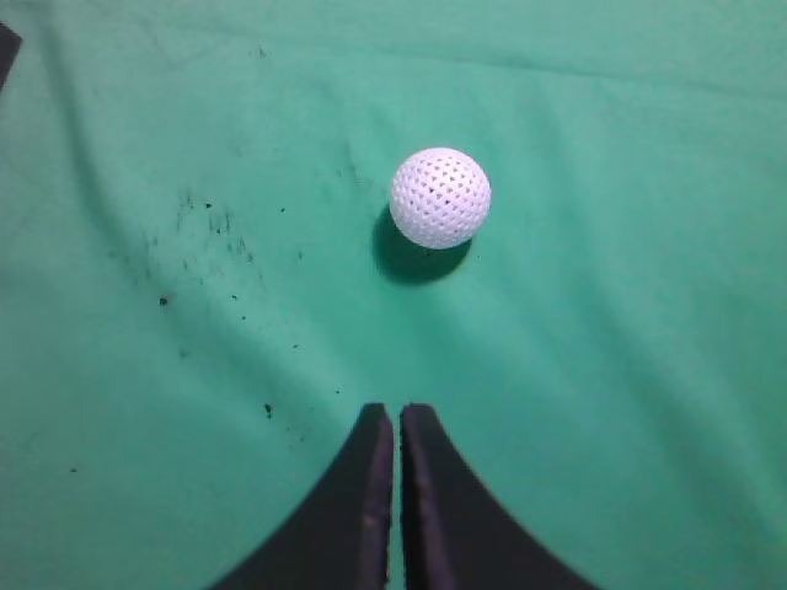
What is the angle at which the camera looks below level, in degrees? 82
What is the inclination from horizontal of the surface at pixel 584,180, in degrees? 0
